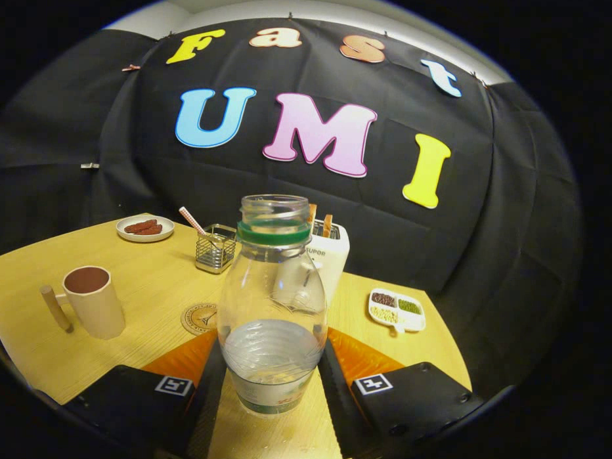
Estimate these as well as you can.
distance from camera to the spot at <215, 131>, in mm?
681 millimeters
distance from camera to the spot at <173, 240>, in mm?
577 millimeters
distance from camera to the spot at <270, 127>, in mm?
665 millimeters
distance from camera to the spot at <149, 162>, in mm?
740 millimeters
